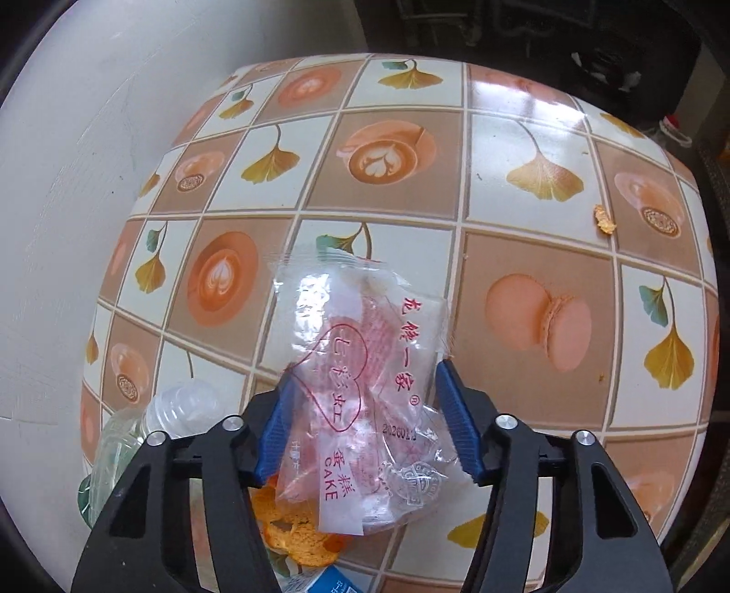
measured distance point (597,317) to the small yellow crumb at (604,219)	61mm
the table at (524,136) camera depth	142mm
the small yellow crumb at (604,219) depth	117mm
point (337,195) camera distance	157mm
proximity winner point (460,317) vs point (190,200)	point (460,317)
